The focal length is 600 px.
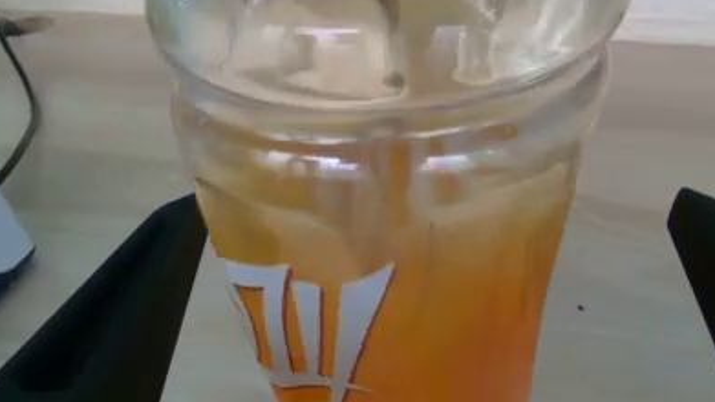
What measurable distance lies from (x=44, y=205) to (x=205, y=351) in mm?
160

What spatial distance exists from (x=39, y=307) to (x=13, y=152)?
0.145m

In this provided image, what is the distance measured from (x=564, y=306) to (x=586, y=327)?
0.014 metres

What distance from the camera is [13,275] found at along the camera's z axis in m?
0.290

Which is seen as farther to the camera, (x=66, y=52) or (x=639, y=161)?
(x=66, y=52)

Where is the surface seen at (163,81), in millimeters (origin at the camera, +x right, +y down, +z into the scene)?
(-144, -89, 463)

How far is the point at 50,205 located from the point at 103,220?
0.040m

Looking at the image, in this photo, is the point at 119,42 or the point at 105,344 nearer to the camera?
the point at 105,344

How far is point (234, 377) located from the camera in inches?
9.47

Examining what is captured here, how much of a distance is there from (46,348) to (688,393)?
0.725 ft

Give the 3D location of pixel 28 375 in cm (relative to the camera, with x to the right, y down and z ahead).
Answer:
(-4.2, 2.2, 7.8)

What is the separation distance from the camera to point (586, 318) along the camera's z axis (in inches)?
9.73

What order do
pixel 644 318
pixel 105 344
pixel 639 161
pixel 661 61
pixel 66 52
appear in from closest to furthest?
pixel 105 344
pixel 644 318
pixel 639 161
pixel 661 61
pixel 66 52

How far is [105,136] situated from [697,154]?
368 millimetres

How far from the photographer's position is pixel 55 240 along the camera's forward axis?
32.1cm

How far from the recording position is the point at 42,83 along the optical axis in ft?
1.572

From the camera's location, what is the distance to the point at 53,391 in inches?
2.99

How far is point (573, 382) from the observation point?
0.732 feet

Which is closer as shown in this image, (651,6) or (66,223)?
(66,223)

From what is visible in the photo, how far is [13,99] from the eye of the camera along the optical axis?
461 millimetres

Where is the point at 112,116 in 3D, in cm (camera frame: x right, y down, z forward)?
(-16.7, -5.8, 42.7)

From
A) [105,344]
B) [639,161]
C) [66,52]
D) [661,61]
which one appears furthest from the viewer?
[66,52]

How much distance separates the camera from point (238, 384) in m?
0.237
